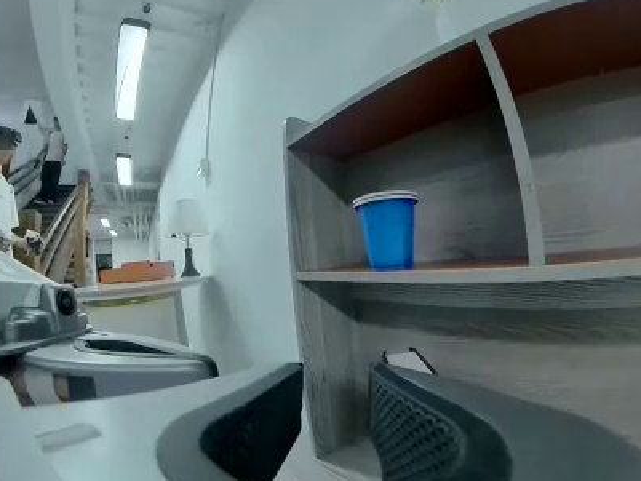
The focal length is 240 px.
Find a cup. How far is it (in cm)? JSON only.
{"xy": [386, 227], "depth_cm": 25.2}
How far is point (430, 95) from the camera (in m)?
0.250
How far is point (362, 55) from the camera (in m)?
0.413
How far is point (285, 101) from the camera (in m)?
0.621
